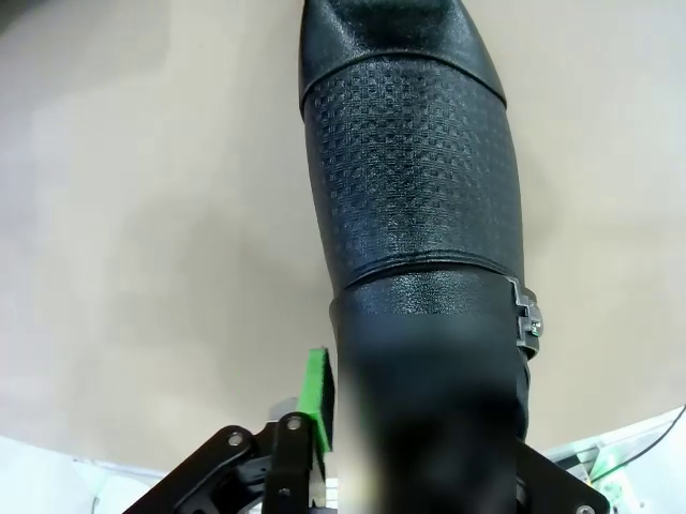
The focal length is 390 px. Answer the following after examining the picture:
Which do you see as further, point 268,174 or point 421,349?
point 268,174

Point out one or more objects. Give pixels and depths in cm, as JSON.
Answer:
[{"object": "metal buckle", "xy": [525, 318], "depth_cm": 12.3}]

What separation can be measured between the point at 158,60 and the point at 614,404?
0.37 metres

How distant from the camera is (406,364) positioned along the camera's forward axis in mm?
100

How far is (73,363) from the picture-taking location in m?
0.24

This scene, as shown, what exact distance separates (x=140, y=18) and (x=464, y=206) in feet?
0.61

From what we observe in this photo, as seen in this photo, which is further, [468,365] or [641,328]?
[641,328]

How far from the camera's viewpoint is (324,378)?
0.404 ft

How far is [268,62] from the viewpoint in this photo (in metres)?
0.17

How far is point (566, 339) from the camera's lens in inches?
8.35

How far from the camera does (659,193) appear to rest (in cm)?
17.6

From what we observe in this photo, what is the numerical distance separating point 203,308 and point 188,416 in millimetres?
93

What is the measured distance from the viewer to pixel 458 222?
0.404ft

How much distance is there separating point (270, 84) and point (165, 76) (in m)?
0.06

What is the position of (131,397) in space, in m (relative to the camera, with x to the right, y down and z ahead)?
(-0.156, 0.099, 0.245)

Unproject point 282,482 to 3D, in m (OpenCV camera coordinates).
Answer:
(-0.014, 0.051, 0.080)

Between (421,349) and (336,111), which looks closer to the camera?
(421,349)

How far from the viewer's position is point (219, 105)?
0.17m
